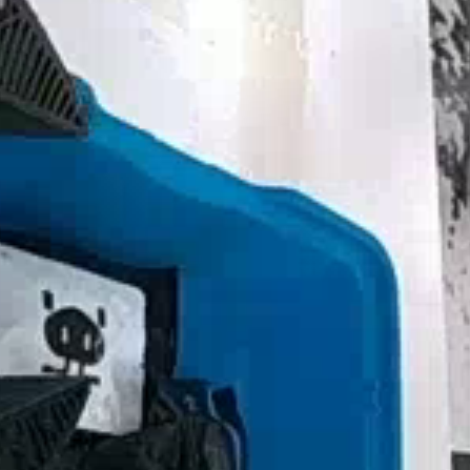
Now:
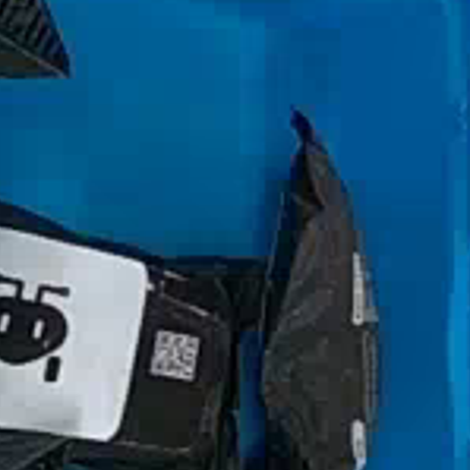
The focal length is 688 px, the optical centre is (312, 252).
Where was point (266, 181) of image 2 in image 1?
hidden
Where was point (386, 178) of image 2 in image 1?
[300, 446]
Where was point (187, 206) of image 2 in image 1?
out of view
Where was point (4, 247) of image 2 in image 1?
moved
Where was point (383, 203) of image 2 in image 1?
out of view
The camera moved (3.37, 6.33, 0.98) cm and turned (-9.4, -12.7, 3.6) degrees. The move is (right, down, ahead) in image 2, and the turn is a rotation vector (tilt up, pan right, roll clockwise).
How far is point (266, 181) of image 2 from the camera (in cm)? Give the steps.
In image 1: hidden, so can't triangulate
Depth ≈ 29.9 cm
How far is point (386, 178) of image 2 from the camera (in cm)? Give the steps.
In image 1: (300, 446)
Lens distortion: small
Without the rotation = (300, 446) rotated by (9.4, 12.7, -3.6) degrees = (461, 327)
Shift in y = 327 − 178 = 149 px
Pixels from centre = 327 − 252 = 75 px
Depth = (focal length × move down − pixels from centre × move ahead) / shift = (688 × 6.33 − 75 × 0.98) / 149 = (4355.04 − 73.5) / 149 = 4281.54 / 149 = 28.7 cm
